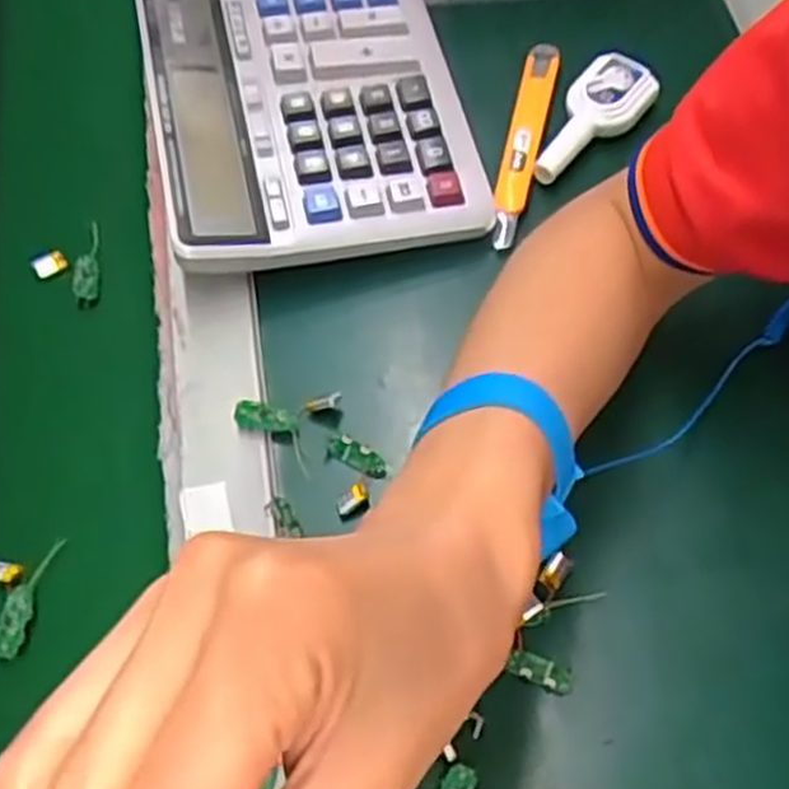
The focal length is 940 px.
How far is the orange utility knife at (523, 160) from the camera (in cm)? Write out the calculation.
Edges: (547, 43), (496, 252)
Physical size across the line of sight ≈ 11.7 cm
Size in the image = √((547 - 496)² + (252 - 43)²) = 215 px
Distance = focal length × physical size / size in the image = 940 × 11.7 / 215 = 51.2 cm
